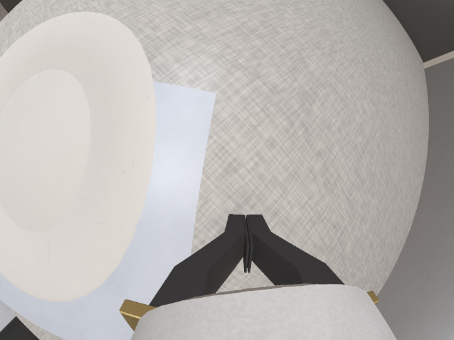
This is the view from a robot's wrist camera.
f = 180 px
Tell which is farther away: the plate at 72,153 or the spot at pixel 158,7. The spot at pixel 158,7, it's more distant.
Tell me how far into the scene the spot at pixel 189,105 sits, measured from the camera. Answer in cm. 11.5 cm or so.
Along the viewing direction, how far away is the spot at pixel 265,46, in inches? 5.3 in from the camera.
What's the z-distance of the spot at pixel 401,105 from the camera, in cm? Looks like 21.4 cm.
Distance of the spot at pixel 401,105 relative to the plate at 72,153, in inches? ~18.3 in
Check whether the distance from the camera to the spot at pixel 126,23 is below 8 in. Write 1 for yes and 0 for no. 1
